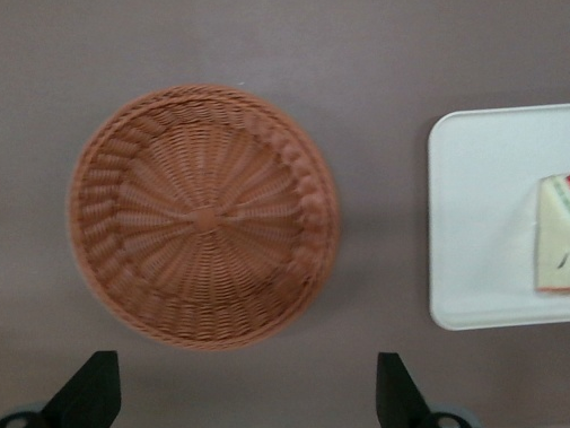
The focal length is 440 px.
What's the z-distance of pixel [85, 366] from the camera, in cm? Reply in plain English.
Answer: The range from the camera to pixel [85, 366] is 13.3 centimeters.
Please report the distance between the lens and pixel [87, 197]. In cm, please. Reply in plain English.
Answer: From the lens, pixel [87, 197] is about 47.3 centimeters away.
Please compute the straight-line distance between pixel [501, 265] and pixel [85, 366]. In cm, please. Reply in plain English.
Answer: The distance separating pixel [501, 265] and pixel [85, 366] is roughly 52.0 centimeters.
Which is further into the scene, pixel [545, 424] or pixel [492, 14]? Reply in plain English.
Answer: Between pixel [492, 14] and pixel [545, 424], the one that lies farther from the camera is pixel [545, 424].
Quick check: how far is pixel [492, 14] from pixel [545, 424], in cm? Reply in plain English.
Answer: A straight line from pixel [492, 14] to pixel [545, 424] would be 52.2 centimeters long.
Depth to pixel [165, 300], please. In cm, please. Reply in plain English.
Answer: Pixel [165, 300] is at a depth of 52.2 centimeters.
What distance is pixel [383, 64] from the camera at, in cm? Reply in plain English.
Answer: The estimated depth of pixel [383, 64] from the camera is 49.5 centimeters.
